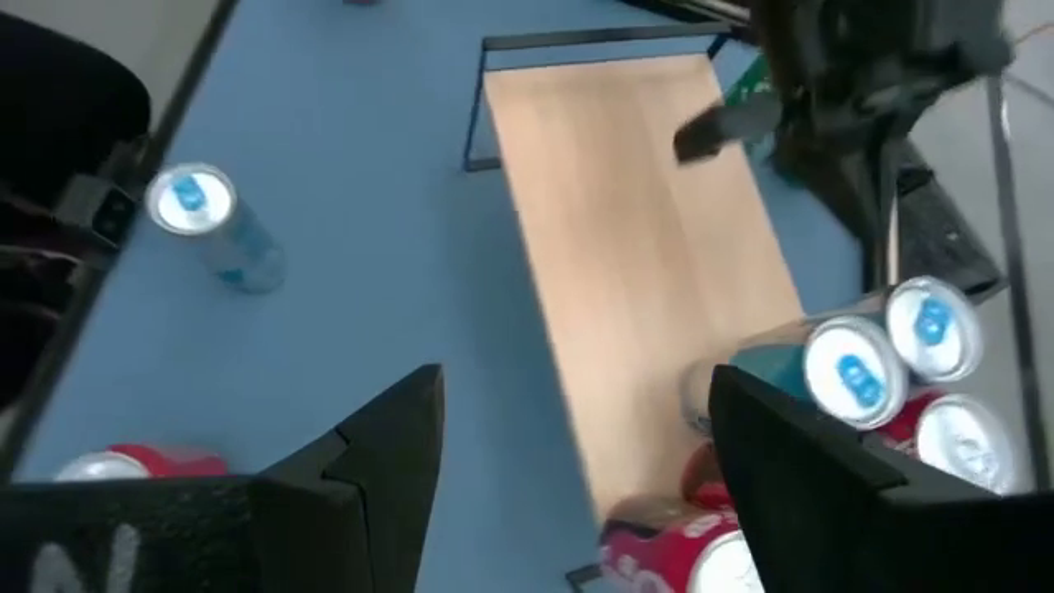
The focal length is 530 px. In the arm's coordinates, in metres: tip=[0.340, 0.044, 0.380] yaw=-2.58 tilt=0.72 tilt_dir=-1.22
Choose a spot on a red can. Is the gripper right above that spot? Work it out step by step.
Red can: at (125, 462)
Going straight down, the gripper lands at: (463, 465)
Offset right in the image ≈ -0.207 m
Offset up in the image ≈ -0.007 m
Image right, in the arm's axes = (cos(yaw), sin(yaw)) = (cos(-2.58), sin(-2.58)) = (-0.846, -0.533)
Image up, in the arm's axes = (-sin(yaw), cos(yaw)) = (0.533, -0.846)
Move = offset right · image right + offset up · image up = -0.207 · (-0.846, -0.533) + (-0.007) · (0.533, -0.846) = (0.171, 0.116) m
Target = tip + move = (0.340, 0.044) + (0.171, 0.116) = (0.511, 0.160) m
Length of the move = √(0.171² + 0.116²) = 0.207 m
Lined up (within 0.02 m)? 0.207 ≥ 0.02, so no
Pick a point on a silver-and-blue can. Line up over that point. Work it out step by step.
Silver-and-blue can: at (195, 208)
Going straight down, the gripper lands at: (463, 465)
Offset right in the image ≈ -0.194 m
Offset up in the image ≈ 0.152 m
Image right, in the arm's axes = (cos(yaw), sin(yaw)) = (cos(-2.58), sin(-2.58)) = (-0.846, -0.533)
Image up, in the arm's axes = (-sin(yaw), cos(yaw)) = (0.533, -0.846)
Move = offset right · image right + offset up · image up = -0.194 · (-0.846, -0.533) + 0.152 · (0.533, -0.846) = (0.245, -0.025) m
Target = tip + move = (0.340, 0.044) + (0.245, -0.025) = (0.585, 0.019) m
Length of the move = √(0.245² + (-0.025)²) = 0.246 m
Already lined up (within 0.02 m)? 0.246 ≥ 0.02, so no
